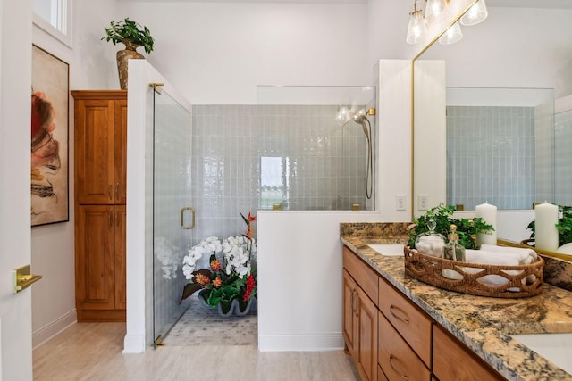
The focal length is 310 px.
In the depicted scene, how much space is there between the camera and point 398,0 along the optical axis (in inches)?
100

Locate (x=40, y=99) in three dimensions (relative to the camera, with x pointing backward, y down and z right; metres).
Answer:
(-2.44, -0.71, -1.91)

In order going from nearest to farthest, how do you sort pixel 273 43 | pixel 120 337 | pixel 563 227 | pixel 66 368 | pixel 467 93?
pixel 563 227 < pixel 467 93 < pixel 66 368 < pixel 120 337 < pixel 273 43

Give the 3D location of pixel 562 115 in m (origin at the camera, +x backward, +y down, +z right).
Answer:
(-1.16, -0.28, 1.02)

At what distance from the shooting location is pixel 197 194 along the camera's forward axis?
10.9 ft

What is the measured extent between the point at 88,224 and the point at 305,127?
7.05ft

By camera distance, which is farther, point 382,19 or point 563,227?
point 382,19

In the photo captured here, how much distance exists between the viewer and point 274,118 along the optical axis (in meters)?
2.42

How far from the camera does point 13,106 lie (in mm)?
1016

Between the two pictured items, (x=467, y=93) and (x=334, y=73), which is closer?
(x=467, y=93)

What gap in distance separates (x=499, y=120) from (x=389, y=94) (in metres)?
0.96

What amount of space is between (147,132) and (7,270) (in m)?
1.59

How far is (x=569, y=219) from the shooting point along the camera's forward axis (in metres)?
1.17

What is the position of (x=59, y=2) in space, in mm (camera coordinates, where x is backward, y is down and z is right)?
(-2762, -1662, -1997)

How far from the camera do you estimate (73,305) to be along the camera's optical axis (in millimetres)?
2854

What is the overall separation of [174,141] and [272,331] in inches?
72.8

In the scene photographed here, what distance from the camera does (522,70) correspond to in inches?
53.2

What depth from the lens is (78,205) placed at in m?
2.84

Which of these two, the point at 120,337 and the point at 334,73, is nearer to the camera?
the point at 120,337

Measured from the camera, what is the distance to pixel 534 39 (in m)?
1.28

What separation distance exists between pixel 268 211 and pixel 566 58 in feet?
6.00

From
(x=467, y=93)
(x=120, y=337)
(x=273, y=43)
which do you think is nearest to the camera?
(x=467, y=93)

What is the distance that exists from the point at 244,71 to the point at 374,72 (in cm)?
152
